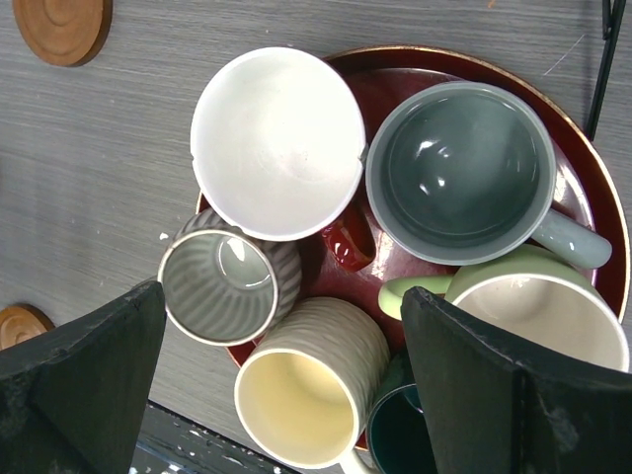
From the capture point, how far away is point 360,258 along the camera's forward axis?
10.21 inches

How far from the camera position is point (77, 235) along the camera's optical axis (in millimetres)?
434

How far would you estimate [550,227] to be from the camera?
21.5 centimetres

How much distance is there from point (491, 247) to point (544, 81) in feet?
0.40

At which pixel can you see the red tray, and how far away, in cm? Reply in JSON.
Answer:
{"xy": [612, 197], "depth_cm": 25.1}

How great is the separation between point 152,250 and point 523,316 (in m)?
0.32

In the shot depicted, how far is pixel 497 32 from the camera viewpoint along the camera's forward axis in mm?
274

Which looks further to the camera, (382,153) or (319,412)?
(319,412)

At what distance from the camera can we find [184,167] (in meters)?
0.37

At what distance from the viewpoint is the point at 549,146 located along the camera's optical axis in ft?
0.66

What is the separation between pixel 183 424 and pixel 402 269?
0.30 m

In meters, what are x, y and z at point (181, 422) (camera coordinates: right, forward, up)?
(-0.144, 0.445, -0.198)

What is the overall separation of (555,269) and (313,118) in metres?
0.15

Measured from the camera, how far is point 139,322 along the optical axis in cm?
11.9

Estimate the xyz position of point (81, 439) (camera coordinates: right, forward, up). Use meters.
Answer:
(-0.049, 0.086, -0.043)

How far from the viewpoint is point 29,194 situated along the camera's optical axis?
0.44 metres

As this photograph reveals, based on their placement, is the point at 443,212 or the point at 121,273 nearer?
the point at 443,212

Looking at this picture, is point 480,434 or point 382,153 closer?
point 480,434
